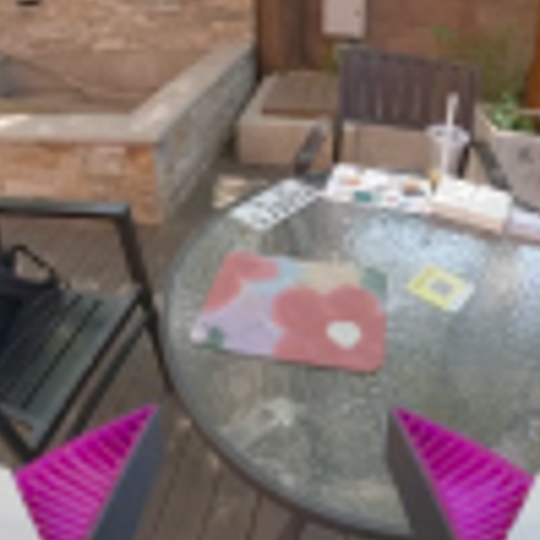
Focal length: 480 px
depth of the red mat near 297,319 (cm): 66
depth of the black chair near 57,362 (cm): 99
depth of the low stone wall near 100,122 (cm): 203
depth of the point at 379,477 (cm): 47
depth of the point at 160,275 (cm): 190
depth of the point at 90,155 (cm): 199
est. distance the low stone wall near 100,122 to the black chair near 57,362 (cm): 140
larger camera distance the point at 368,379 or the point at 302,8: point at 302,8
